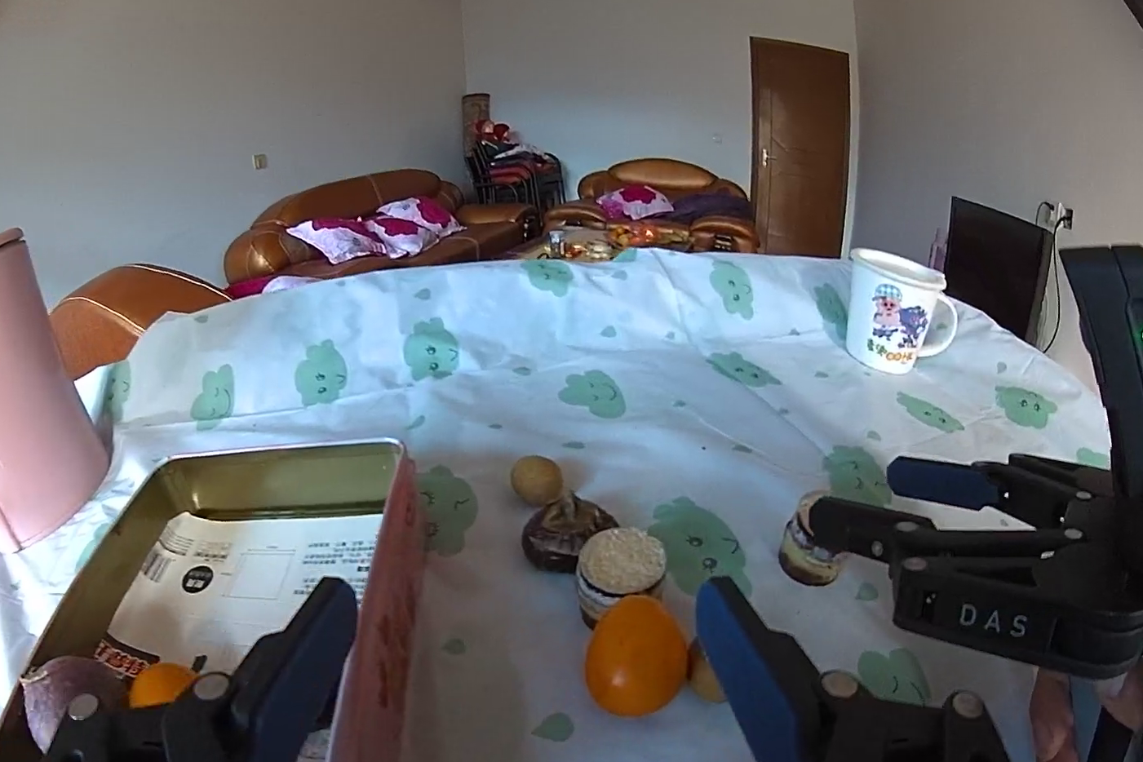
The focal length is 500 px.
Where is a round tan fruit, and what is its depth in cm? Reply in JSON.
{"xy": [538, 478], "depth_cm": 24.2}
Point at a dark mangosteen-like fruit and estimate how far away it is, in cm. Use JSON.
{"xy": [569, 537], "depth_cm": 20.3}
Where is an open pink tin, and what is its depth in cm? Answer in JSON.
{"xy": [393, 626], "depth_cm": 16.3}
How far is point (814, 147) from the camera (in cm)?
314.2
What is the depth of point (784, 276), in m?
0.439
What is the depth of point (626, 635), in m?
0.148
